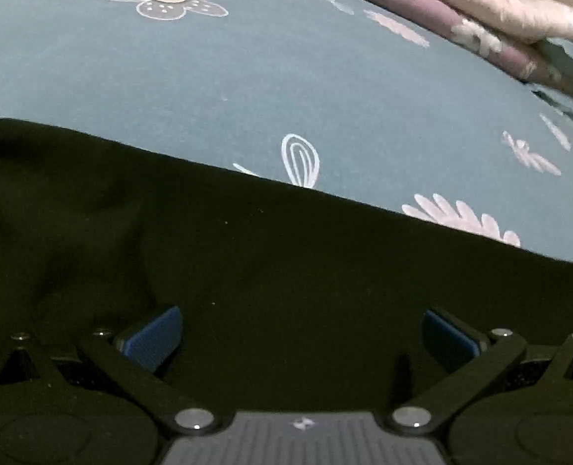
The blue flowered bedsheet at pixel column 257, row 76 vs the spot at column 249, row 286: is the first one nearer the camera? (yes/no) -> no
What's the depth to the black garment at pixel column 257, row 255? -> approx. 16.4 cm
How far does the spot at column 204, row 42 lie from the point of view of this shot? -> approx. 32.9 cm
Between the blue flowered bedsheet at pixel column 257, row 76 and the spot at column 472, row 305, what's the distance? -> approx. 25.2 cm
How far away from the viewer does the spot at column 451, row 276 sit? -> approx. 19.6 cm
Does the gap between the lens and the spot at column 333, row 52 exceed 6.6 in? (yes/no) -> yes
